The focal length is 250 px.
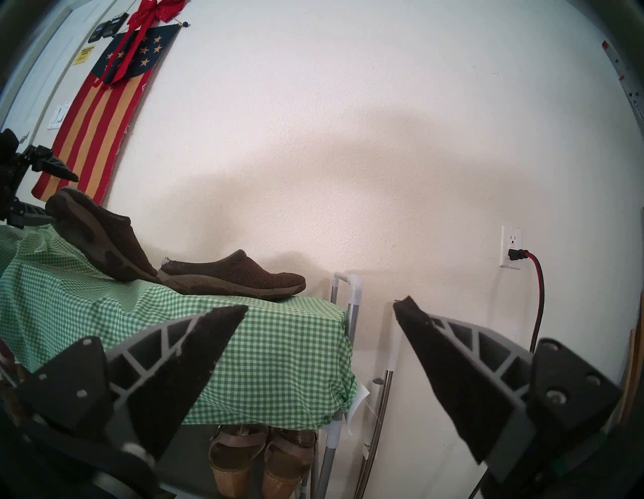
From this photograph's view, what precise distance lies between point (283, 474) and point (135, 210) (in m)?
0.69

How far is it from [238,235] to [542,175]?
0.90 meters

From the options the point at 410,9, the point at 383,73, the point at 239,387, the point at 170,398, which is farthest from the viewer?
the point at 410,9

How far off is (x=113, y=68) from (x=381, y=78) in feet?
2.99

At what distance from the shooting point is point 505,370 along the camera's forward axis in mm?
63

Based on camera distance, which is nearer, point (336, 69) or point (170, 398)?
point (170, 398)

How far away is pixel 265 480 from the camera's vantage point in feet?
0.93

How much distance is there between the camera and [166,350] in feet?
0.23

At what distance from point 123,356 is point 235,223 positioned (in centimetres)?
57.4

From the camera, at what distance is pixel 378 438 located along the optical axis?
505 mm

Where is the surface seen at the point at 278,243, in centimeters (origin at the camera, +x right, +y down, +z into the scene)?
(-9.9, -0.3, 60.2)

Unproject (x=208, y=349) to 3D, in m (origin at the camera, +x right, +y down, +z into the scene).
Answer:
(-0.041, 0.039, 0.087)

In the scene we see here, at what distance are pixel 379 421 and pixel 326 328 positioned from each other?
42.0cm

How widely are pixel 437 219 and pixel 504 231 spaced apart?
197 mm

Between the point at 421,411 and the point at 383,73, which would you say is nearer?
the point at 421,411

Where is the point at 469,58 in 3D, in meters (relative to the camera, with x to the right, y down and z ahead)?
(0.504, -0.619, 0.685)

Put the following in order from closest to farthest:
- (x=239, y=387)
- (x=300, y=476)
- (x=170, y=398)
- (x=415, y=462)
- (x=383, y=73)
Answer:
(x=170, y=398) → (x=239, y=387) → (x=300, y=476) → (x=415, y=462) → (x=383, y=73)

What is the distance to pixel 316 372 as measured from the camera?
249 mm

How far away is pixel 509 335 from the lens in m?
0.57

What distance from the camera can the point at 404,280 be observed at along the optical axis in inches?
23.29

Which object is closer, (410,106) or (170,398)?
(170,398)

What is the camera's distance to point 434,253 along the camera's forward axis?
1.970 feet

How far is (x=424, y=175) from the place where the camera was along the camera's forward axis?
627 mm
